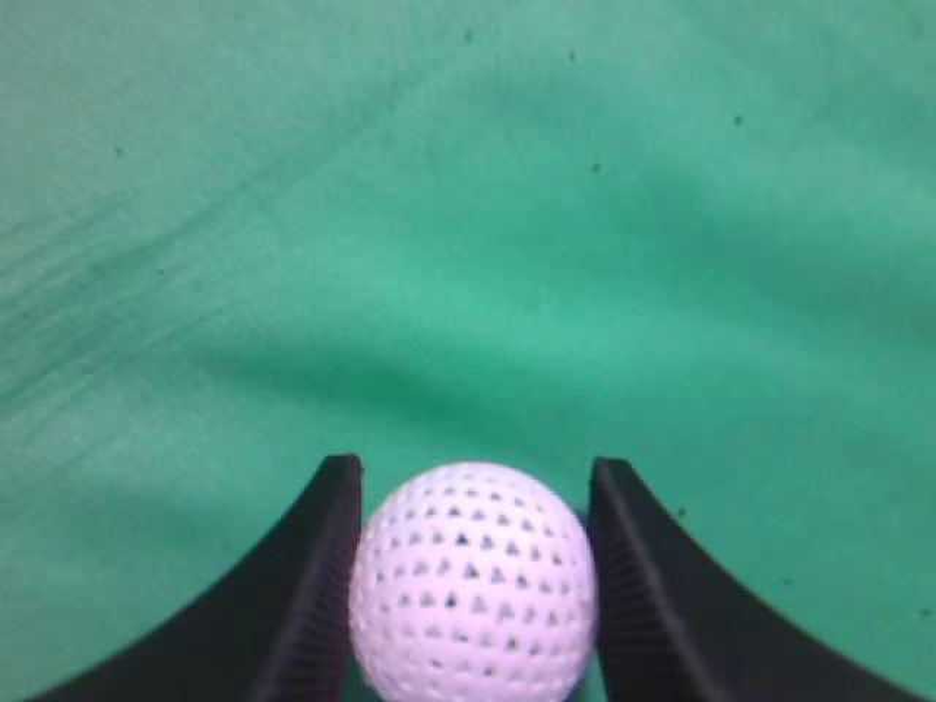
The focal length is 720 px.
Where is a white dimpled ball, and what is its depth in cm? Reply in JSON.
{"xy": [476, 607], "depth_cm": 9.5}
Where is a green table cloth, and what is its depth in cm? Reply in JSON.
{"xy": [547, 234], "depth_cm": 14.0}
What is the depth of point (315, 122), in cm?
14.0
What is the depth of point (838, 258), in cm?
13.7
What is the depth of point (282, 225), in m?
0.142
